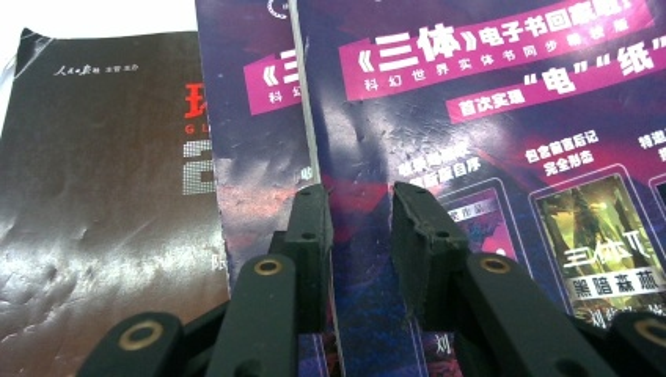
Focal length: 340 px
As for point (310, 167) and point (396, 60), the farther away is point (396, 60).
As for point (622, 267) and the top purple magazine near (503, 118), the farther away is the top purple magazine near (503, 118).
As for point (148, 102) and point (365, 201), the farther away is point (148, 102).
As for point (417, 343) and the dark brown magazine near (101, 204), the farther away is the dark brown magazine near (101, 204).
